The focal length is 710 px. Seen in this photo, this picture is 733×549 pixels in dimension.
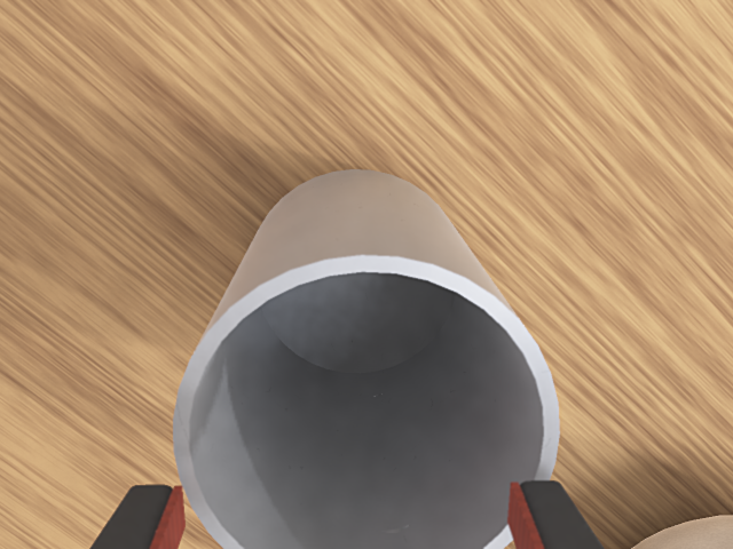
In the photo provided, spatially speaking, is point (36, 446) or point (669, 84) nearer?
point (669, 84)

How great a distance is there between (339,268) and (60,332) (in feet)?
0.509

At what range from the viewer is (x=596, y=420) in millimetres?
258

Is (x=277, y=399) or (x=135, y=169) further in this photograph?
(x=135, y=169)

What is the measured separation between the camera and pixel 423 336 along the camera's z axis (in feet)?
0.795

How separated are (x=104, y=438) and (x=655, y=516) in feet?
0.676

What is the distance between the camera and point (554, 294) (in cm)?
24.4

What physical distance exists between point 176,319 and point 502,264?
11.2 cm

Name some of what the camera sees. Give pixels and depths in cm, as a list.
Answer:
- mug (362, 383): 23.7 cm

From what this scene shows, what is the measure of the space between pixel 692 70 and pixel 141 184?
0.586ft

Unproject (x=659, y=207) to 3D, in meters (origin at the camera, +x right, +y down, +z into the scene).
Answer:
(0.097, -0.022, 0.236)

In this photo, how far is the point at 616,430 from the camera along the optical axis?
0.850 ft

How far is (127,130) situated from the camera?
0.735ft

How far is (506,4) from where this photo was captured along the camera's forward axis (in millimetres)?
217

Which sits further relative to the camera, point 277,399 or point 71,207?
point 71,207

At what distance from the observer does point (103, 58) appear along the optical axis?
0.715 ft

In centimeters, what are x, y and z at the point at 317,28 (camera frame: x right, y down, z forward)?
(-1.5, -7.5, 21.7)

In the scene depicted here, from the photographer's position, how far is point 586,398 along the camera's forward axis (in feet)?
0.837
